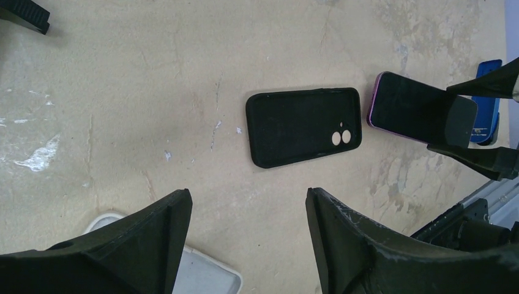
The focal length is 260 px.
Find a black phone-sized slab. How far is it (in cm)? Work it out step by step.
Position in the image: (303, 125)
Opposite edges: (301, 90), (307, 159)
Apparent size = √((307 - 301)² + (159 - 90)²) = 69 px
Actual size ≈ 7.8 cm
Depth = focal length · actual size / apparent size = 260 · 7.8 / 69 = 29.4 cm
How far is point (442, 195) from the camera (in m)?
0.45
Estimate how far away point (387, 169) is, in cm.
37.4
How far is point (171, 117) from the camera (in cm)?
22.8
